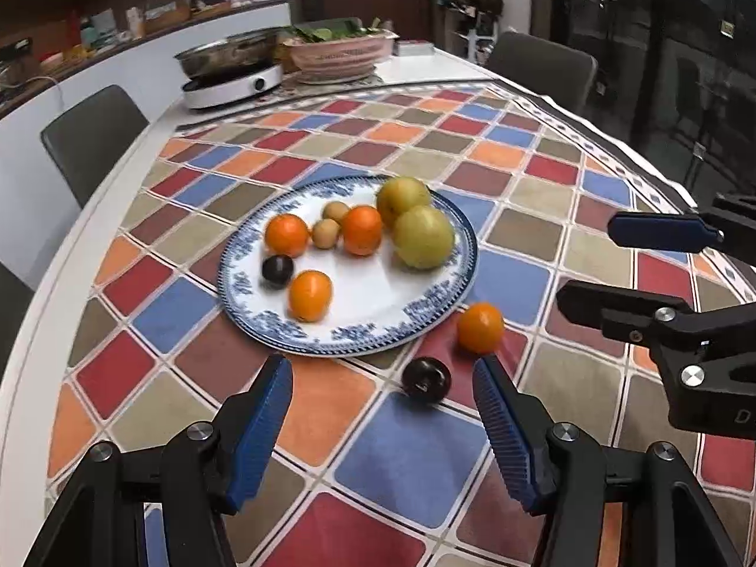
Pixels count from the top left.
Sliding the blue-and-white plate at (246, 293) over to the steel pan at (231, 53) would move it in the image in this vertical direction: up.
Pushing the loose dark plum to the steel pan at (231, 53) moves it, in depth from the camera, farther
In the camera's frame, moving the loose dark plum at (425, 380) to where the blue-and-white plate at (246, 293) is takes 13 cm left, 4 cm up and 7 cm forward.
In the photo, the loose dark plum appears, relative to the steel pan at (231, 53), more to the right.
